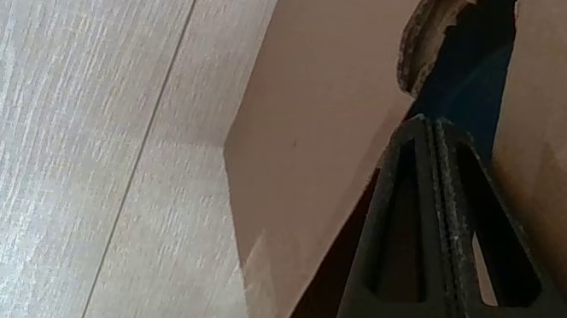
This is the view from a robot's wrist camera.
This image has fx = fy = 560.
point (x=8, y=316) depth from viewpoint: 38.2 centimeters
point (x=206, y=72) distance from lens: 27.8 centimeters
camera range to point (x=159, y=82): 27.8 centimeters
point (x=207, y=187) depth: 33.0 centimeters
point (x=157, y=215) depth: 34.1 centimeters
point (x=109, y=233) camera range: 34.5 centimeters
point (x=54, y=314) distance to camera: 38.9 centimeters
